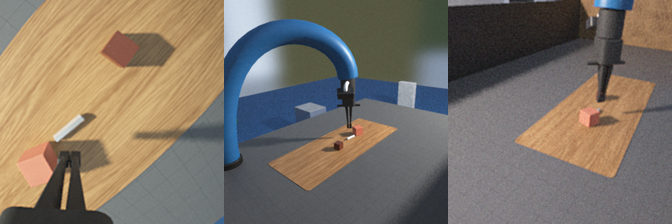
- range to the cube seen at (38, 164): 175 mm.
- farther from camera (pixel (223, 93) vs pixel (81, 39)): Pixel (223, 93).
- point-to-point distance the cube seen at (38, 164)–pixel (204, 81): 209 mm.
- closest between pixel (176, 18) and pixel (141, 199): Pixel (176, 18).
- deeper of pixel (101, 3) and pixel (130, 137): Pixel (130, 137).
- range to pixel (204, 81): 212 mm.
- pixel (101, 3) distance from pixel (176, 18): 82 mm.
